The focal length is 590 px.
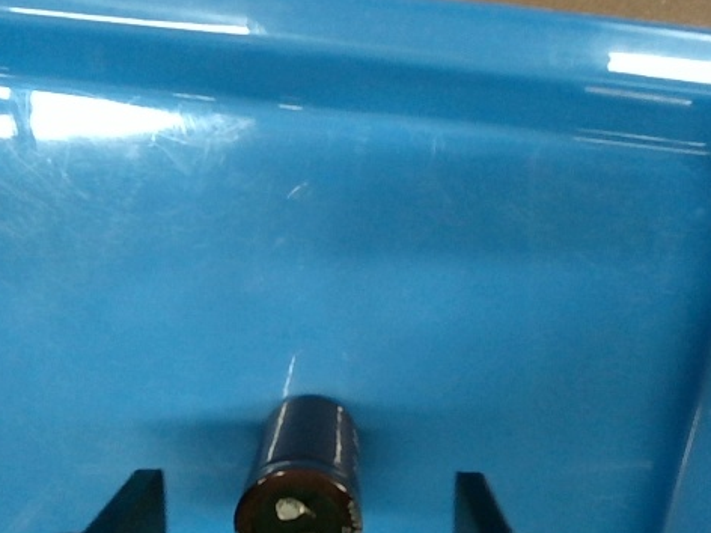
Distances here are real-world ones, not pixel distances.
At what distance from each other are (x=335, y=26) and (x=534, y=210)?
3.00 inches

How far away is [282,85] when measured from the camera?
0.499 ft

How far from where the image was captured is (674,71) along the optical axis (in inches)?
5.25

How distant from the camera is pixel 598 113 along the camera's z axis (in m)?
0.151

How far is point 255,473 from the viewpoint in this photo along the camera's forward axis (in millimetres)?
141

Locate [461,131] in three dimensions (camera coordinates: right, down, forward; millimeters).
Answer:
(29, -37, 163)

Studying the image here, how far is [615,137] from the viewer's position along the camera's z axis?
163 mm

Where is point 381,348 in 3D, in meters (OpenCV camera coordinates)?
(0.008, 0.025, 0.174)

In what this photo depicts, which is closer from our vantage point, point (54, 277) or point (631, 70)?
point (631, 70)

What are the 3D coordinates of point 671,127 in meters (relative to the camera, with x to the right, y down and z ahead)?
(0.082, -0.036, 0.155)

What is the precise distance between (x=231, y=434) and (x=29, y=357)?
6.5 cm

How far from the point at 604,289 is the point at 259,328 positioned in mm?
102

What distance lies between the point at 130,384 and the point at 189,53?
0.098 metres

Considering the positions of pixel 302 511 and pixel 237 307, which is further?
pixel 237 307

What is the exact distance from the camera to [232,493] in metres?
0.183

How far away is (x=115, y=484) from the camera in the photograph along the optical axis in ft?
0.595

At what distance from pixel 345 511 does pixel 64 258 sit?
0.107m

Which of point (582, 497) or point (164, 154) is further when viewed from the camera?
point (582, 497)

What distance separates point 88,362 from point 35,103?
75mm

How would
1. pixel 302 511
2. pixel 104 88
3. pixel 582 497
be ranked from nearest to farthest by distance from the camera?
1. pixel 302 511
2. pixel 104 88
3. pixel 582 497

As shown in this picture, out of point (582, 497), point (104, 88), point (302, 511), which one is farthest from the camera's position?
point (582, 497)

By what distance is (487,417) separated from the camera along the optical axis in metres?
0.179

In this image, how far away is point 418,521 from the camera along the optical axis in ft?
0.610
